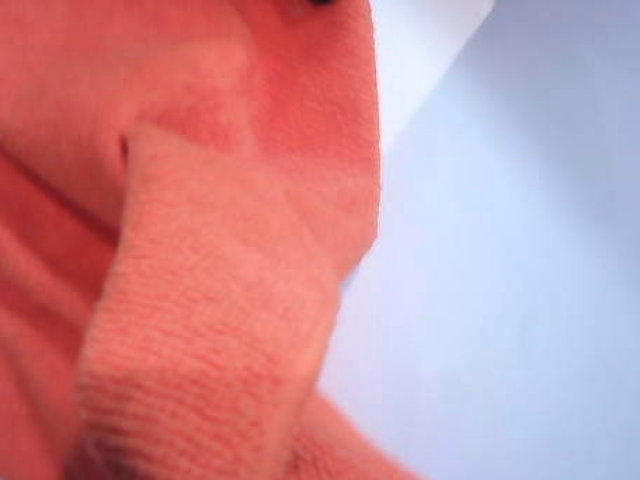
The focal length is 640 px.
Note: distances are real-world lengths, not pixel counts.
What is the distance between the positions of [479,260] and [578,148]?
0.073m

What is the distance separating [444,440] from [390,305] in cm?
5.4

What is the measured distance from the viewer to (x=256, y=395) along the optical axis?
102 millimetres

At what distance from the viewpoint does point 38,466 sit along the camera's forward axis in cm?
18.1

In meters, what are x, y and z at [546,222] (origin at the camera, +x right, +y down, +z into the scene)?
(0.095, -0.007, 0.273)

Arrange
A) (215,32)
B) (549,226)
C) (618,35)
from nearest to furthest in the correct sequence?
(215,32), (549,226), (618,35)

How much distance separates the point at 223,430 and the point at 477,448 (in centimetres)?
17.2

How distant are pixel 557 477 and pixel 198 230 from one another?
7.54 inches

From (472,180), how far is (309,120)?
0.092m

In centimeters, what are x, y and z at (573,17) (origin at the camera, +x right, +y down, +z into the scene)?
(11.5, -10.1, 30.2)

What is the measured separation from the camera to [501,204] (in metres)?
0.269

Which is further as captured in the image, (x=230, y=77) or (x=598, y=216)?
(x=598, y=216)

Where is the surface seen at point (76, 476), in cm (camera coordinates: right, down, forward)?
(-6.9, 6.7, 17.7)

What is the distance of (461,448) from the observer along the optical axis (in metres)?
0.239

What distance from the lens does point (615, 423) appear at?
26.1 cm

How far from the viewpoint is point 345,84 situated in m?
0.209

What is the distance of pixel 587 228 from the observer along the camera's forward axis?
0.279 meters

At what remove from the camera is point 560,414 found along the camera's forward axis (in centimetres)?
25.5

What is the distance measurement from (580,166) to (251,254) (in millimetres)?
203

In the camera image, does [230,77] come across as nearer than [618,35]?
Yes

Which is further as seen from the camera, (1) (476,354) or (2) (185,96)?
(1) (476,354)

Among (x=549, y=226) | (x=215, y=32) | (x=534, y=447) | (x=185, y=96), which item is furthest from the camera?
(x=549, y=226)

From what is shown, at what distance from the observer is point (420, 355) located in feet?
0.799
